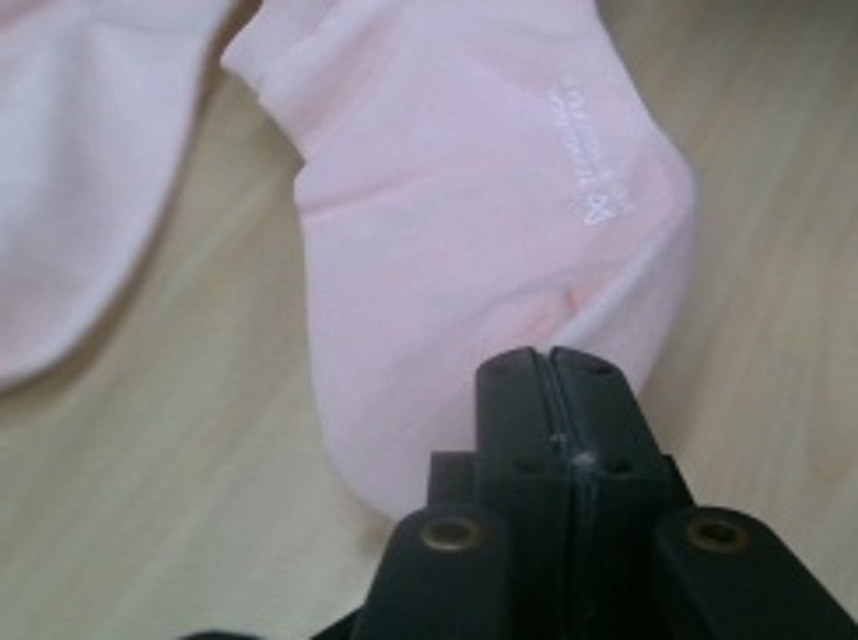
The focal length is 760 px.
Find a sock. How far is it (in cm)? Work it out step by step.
Position in the image: (492, 187)
Edges: (305, 239), (667, 142)
Apparent span = sqrt((667 - 305)**2 + (239 - 142)**2) = 375 px
True span ~ 8.7 cm
Depth = focal length * true span / apparent span = 760 * 8.7 / 375 = 17.6 cm
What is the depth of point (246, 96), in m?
0.220
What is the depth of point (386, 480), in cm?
15.8
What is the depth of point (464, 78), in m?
0.189
